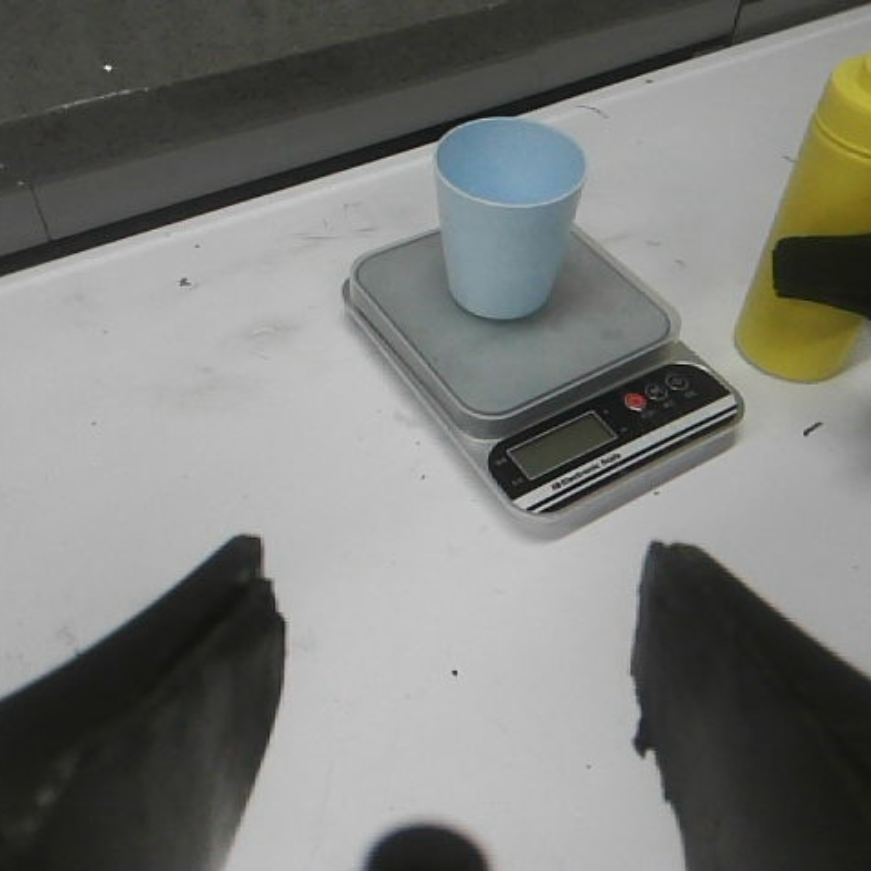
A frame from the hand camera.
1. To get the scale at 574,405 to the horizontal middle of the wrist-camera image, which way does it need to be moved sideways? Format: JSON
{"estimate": "left"}
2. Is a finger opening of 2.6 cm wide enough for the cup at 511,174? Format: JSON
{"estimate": false}
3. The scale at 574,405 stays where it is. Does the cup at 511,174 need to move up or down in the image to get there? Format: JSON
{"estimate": "down"}
